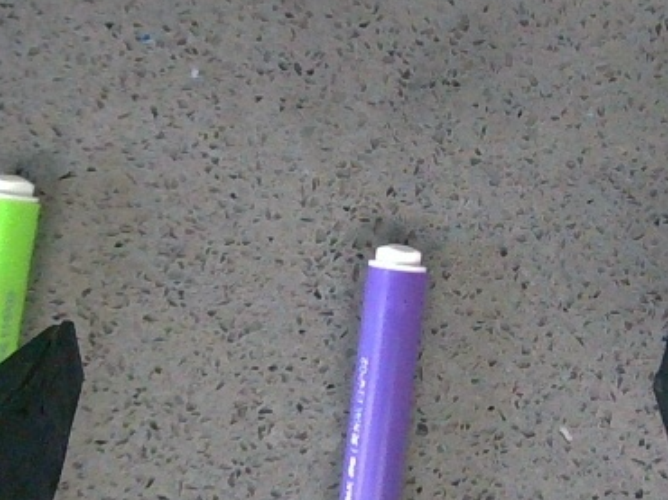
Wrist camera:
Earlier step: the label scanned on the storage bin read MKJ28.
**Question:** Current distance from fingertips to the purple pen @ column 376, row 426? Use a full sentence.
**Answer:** The purple pen @ column 376, row 426 sits 8.8 centimetres from the gripper's fingertips.

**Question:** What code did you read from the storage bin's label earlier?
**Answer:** It was MKJ28.

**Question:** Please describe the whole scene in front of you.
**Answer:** I'm looking down at a grey, speckled surface with a purple marker near the lower middle and a bright green one at the left edge. Both have white ends pointing toward the top of the picture. Dark parts of my gripper show at the lower left and the right edge.

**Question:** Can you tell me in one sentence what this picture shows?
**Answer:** A purple marker and a partly visible green marker lie on a speckled grey surface, with dark gripper fingers at the sides.

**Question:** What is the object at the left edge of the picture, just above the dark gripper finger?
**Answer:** It looks like a bright green marker with a white end, partly cut off by the edge of the picture.

